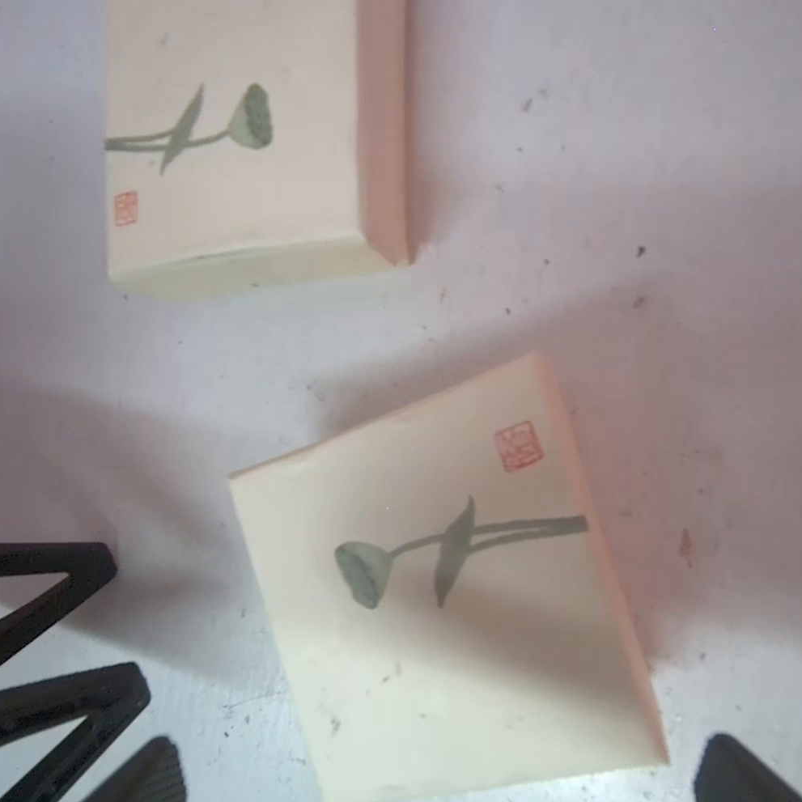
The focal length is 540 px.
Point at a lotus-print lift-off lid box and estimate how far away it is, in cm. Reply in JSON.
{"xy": [255, 66], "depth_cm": 15.0}
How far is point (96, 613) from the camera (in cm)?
22.1
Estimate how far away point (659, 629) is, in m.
0.153
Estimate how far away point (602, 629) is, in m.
0.123
